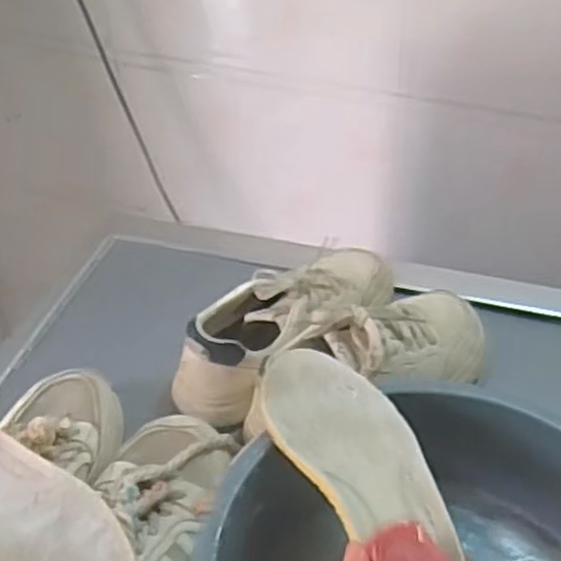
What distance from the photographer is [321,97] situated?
1142 mm

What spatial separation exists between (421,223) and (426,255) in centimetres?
5.5

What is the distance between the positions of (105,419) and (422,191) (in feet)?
2.150

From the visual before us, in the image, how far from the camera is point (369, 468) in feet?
1.546

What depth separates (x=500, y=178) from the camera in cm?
106.9

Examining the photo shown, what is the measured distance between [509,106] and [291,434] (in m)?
0.674

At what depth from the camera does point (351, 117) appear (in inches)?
44.40

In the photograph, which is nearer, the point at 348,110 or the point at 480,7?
the point at 480,7

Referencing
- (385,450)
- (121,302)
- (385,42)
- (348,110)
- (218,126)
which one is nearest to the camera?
(385,450)

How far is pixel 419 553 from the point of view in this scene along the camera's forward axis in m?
0.399

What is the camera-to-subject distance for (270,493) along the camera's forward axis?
0.510m

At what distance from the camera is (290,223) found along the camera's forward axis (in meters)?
1.261

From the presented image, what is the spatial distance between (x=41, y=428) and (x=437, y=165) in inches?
28.13

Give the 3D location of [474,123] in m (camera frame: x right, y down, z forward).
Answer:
(0.262, -0.210, 1.034)

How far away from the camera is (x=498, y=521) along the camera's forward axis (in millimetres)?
575

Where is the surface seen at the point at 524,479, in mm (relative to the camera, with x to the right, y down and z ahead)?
(184, 151, 563)

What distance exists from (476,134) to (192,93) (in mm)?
464

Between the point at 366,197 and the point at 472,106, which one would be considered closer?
the point at 472,106

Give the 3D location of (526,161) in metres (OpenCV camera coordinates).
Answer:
(0.336, -0.161, 1.042)

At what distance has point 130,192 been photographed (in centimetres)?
141.1

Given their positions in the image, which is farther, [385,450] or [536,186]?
[536,186]

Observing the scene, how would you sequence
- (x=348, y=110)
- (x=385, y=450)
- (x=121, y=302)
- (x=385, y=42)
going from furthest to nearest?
(x=348, y=110) → (x=385, y=42) → (x=121, y=302) → (x=385, y=450)

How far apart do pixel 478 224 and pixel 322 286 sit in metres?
0.526
